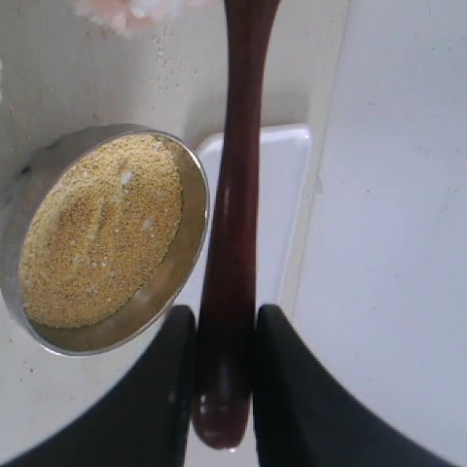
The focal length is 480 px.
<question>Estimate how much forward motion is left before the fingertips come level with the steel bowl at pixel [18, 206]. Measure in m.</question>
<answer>Estimated 0.11 metres.</answer>
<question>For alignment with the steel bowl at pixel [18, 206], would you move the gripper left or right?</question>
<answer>That's left.</answer>
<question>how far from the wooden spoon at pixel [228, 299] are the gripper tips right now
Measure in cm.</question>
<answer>I'd put it at 2 centimetres.</answer>
